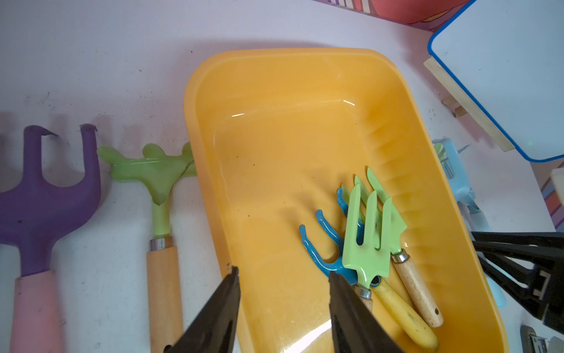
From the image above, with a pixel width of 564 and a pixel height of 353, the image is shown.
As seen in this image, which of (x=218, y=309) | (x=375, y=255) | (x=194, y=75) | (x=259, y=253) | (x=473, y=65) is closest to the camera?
(x=218, y=309)

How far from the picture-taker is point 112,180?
0.568 feet

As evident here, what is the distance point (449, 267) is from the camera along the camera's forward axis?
0.232 m

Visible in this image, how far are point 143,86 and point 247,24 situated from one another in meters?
0.152

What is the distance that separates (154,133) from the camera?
0.633 feet

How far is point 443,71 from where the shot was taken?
33.3 cm

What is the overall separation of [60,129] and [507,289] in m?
0.471

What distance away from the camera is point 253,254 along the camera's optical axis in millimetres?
199

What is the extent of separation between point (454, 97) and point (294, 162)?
0.332 meters

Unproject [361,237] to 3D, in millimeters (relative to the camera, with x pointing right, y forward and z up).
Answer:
(92, 230, -70)

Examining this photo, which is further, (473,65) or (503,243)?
(473,65)

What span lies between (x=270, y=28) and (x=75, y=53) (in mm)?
215

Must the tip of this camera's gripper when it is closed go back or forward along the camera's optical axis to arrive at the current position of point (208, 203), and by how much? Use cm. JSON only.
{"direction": "forward", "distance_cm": 4.2}

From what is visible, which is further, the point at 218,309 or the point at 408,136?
the point at 408,136

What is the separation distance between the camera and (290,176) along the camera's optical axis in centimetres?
23.0

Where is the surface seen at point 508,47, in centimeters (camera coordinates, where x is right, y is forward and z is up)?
(32.9, 28.7, 17.2)

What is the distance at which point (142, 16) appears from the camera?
214 millimetres

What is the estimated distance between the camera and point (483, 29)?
0.939 feet

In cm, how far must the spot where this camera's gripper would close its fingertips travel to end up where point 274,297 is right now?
12.1

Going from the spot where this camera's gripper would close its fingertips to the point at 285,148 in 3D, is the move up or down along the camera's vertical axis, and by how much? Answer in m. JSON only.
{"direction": "up", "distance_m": 0.078}

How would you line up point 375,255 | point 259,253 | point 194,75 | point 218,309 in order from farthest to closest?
point 375,255 → point 259,253 → point 194,75 → point 218,309

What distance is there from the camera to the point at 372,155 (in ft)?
0.911

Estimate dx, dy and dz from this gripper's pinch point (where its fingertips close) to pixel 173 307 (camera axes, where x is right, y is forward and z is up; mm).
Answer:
(-85, 58, -47)

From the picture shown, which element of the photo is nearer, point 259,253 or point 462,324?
point 259,253

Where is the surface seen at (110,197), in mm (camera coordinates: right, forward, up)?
(-149, 170, -20)

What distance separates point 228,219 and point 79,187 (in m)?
0.116

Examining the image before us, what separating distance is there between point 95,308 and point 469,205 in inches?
19.26
